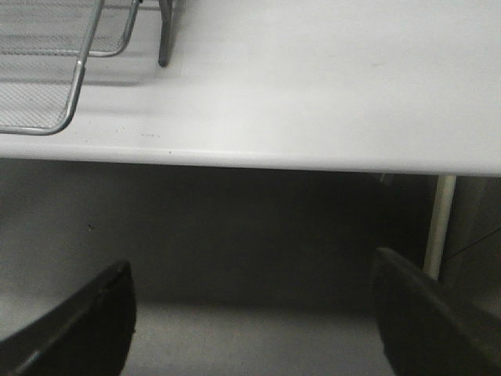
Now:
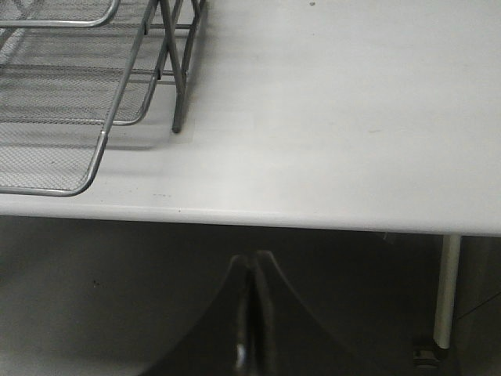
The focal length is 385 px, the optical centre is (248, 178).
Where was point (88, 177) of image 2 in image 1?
[67, 114]
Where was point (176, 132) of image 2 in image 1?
[163, 66]
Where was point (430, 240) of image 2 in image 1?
[425, 181]
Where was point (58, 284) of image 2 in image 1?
[52, 228]
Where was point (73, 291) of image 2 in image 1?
[68, 234]
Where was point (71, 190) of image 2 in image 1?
[49, 128]
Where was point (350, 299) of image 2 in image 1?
[343, 239]
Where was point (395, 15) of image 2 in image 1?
out of view
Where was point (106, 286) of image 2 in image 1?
[102, 229]
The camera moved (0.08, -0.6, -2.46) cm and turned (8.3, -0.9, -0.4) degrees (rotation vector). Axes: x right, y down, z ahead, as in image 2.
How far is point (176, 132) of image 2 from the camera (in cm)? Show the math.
Same point in image 1: (163, 66)
Lens distortion: small
Corrected for the turn = (163, 66) rotated by (-8.3, 0.9, 0.4) degrees = (172, 124)
Parallax in y = 124 − 132 = -8 px, too small to triangulate
Depth ≈ 48.1 cm
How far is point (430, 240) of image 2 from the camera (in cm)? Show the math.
Same point in image 1: (425, 181)
Lens distortion: small
Corrected for the turn = (425, 181) rotated by (-8.3, 0.9, 0.4) degrees = (434, 239)
Parallax in x = 434 − 430 = 4 px, too small to triangulate
Depth ≈ 109.9 cm
